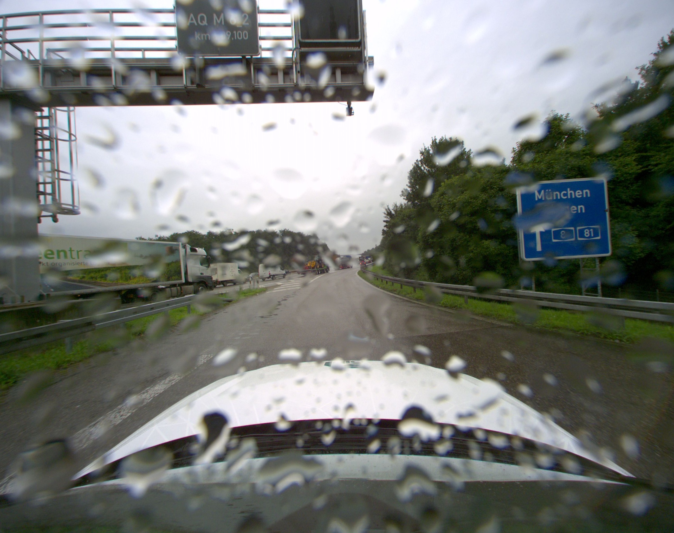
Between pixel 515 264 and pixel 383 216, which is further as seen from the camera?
pixel 383 216

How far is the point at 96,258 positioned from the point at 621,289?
31571mm

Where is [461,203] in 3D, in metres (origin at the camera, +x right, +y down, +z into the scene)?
(5.83, -2.94, 12.31)

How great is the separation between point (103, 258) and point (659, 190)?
3367cm

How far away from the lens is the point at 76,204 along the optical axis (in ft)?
22.5

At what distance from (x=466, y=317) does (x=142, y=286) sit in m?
17.4

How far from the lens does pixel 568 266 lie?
420 inches

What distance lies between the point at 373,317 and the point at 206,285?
17.2m

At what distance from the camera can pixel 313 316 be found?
782 cm

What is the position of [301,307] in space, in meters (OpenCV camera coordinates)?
(-1.56, 1.62, 9.82)

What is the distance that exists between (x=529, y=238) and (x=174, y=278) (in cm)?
1959

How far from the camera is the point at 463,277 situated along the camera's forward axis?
1300 cm

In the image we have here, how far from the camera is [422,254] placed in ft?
50.9

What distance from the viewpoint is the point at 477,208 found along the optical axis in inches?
477

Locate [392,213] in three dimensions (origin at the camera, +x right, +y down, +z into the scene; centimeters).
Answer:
(741, -750, 3697)

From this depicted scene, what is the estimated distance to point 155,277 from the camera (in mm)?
16003

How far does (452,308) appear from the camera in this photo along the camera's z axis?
8.42 metres

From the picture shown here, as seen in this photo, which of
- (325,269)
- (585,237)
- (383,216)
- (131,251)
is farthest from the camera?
(325,269)

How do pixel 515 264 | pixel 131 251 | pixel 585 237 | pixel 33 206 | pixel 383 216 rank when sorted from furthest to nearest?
pixel 383 216, pixel 131 251, pixel 515 264, pixel 585 237, pixel 33 206

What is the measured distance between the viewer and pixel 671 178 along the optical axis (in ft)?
50.5

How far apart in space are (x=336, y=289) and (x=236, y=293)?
21.8 feet

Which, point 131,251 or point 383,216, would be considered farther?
point 383,216

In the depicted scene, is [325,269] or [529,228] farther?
[325,269]
